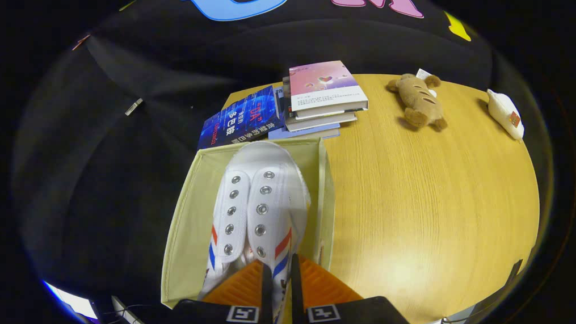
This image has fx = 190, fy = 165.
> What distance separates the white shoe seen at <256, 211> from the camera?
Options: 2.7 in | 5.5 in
5.5 in
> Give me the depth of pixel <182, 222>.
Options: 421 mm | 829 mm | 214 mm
214 mm
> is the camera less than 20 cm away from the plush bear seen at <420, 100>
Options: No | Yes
No
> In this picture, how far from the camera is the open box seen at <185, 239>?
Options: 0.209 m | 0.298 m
0.209 m
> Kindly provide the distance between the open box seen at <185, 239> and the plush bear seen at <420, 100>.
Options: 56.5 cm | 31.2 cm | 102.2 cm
56.5 cm
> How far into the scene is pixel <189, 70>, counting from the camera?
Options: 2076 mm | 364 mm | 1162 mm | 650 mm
650 mm
